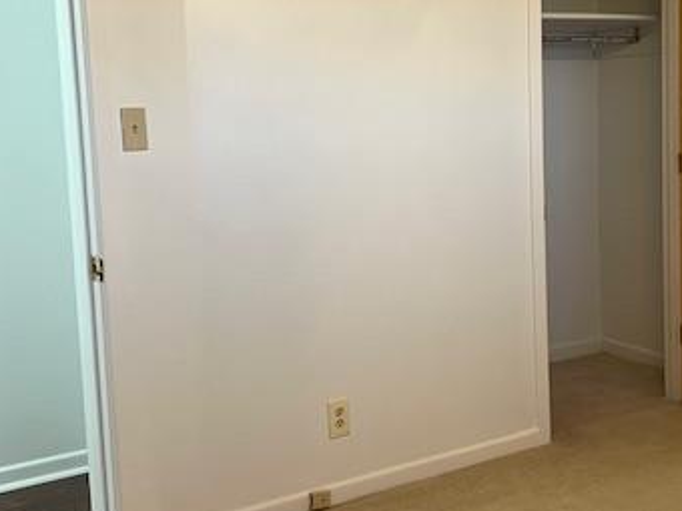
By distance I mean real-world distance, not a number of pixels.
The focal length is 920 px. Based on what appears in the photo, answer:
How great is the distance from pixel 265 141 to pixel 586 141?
2265mm

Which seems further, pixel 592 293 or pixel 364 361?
pixel 592 293

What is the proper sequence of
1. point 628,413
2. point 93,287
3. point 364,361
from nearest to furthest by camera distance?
point 93,287 < point 364,361 < point 628,413

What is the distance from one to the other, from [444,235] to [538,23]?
2.75 ft

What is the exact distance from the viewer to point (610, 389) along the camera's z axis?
4041 mm

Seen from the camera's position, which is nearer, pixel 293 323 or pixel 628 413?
pixel 293 323

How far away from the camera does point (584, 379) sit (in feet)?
13.8

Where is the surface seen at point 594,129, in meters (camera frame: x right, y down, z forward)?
(1.26, -0.63, 4.48)

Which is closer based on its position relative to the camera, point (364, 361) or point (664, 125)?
point (364, 361)

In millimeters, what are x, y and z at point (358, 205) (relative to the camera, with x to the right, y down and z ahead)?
(56, -160, 2938)

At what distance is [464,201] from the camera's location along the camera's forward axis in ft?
10.3

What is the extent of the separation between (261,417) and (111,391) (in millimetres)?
502

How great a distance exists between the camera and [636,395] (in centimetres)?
394

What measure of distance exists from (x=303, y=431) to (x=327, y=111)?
39.7 inches

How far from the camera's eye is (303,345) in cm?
292

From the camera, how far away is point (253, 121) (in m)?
2.72

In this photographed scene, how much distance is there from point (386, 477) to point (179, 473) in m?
0.73

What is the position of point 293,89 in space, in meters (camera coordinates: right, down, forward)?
(-0.14, -0.50, 2.77)

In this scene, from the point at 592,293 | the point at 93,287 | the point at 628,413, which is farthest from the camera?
the point at 592,293

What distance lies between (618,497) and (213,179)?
5.30 feet

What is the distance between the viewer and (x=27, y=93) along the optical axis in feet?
10.9

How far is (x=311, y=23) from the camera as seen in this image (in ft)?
9.07

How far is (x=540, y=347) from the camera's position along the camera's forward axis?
3392mm
